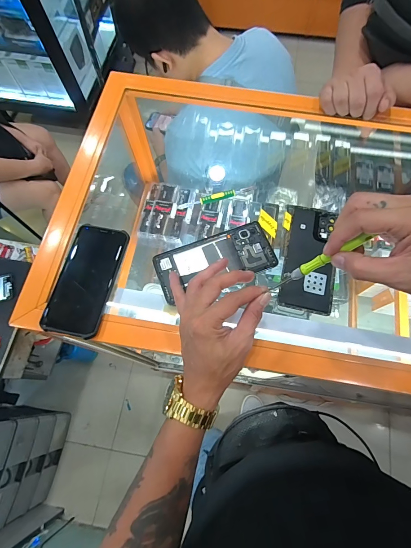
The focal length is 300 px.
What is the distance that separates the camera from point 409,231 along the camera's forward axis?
225 millimetres

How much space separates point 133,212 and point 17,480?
39.86 inches

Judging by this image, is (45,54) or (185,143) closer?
(185,143)

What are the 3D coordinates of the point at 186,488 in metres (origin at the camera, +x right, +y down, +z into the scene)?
(-0.020, 0.230, 0.315)

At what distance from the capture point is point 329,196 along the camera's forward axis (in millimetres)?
952

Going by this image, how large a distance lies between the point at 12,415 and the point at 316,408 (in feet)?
3.707

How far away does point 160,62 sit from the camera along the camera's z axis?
709 millimetres

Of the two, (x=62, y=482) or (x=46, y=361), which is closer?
(x=46, y=361)

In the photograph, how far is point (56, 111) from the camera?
187.0 cm

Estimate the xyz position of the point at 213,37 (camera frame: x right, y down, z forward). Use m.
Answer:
(0.020, -0.537, 0.695)

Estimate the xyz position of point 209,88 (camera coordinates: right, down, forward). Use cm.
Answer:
(0.8, -32.3, 53.0)

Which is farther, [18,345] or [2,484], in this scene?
[2,484]

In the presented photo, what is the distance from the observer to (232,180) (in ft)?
2.543

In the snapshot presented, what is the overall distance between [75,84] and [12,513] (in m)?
1.887

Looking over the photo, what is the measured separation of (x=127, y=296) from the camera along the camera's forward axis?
0.406 metres

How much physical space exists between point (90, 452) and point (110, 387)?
0.268 metres

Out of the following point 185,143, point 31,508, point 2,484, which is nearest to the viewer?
point 185,143

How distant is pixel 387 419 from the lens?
4.207 feet

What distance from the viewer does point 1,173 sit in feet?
3.664

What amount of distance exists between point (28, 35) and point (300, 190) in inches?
56.93

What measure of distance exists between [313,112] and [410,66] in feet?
0.528

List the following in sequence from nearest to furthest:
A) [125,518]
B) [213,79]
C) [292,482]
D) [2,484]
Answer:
[125,518] → [292,482] → [213,79] → [2,484]

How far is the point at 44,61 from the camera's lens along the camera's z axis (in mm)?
1613
